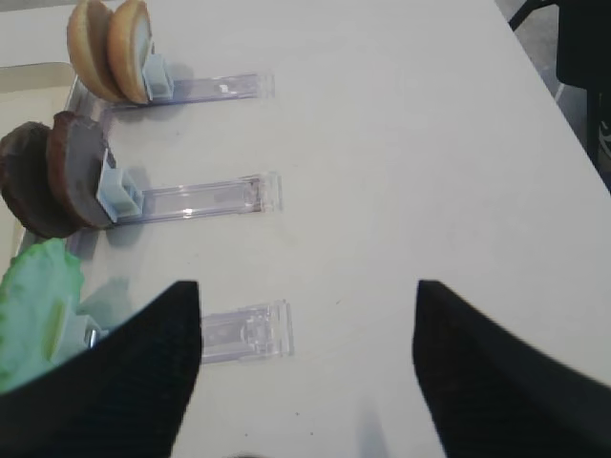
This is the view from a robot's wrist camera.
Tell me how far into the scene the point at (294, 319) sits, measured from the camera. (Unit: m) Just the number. 0.335
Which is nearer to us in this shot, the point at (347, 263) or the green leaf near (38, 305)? green leaf near (38, 305)
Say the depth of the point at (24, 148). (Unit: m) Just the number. 0.332
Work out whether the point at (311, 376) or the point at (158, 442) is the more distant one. point at (311, 376)
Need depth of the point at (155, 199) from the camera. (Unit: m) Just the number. 0.407
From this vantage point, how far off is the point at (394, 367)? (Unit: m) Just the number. 0.312
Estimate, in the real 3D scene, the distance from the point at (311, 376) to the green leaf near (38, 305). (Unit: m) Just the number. 0.172
